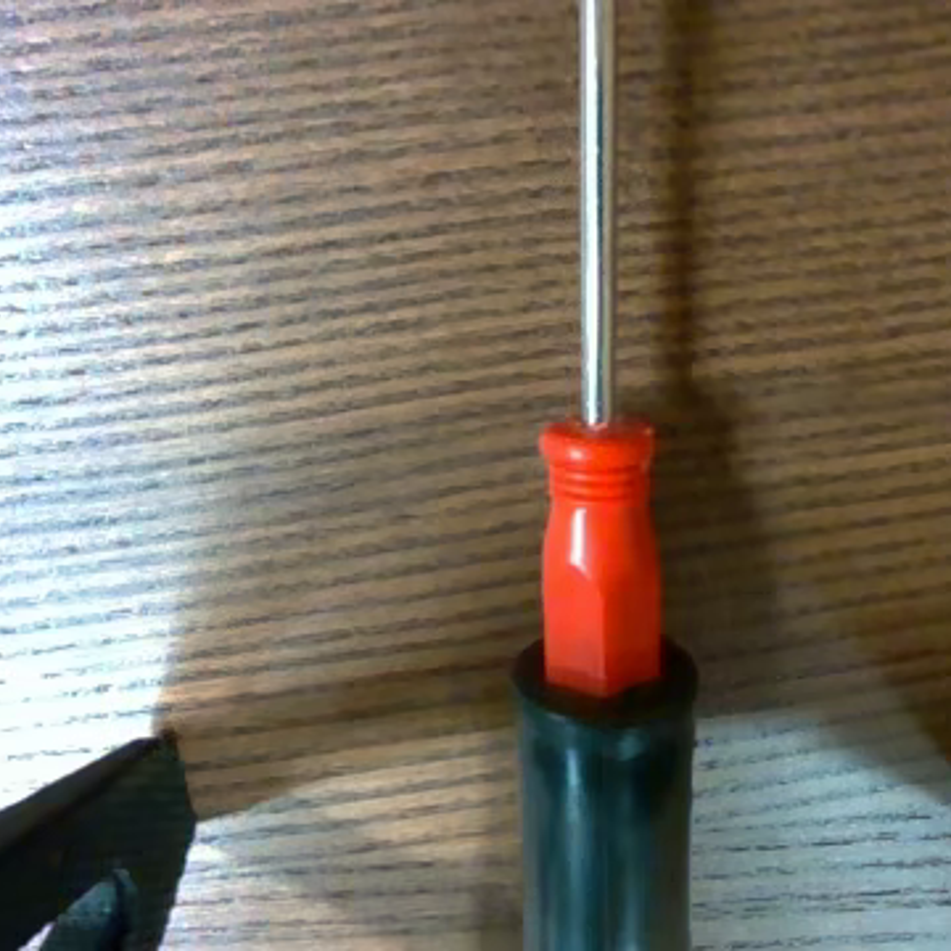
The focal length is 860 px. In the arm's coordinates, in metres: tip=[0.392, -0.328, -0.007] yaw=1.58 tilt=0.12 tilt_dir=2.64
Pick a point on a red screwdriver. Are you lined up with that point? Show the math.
Red screwdriver: pixel (603, 677)
Where the gripper would land: (598, 786)
Offset right in the image ~ 0.000 m
Offset up in the image ~ 0.022 m
Image right, in the arm's axes = (cos(yaw), sin(yaw)) = (cos(1.58), sin(1.58)) = (-0.009, 1.000)
Image up, in the arm's axes = (-sin(yaw), cos(yaw)) = (-1.000, -0.009)
Move = offset right * image right + offset up * image up = 0.000 * (-0.009, 1.000) + 0.022 * (-1.000, -0.009) = (-0.022, 0.000) m
Target = tip + move = (0.392, -0.328) + (-0.022, 0.000) = (0.370, -0.328) m
Length of the move = sqrt((-0.022)**2 + 0.000**2) = 0.022 m
Lined up (within 0.02 m)? 0.022 >= 0.02, so no
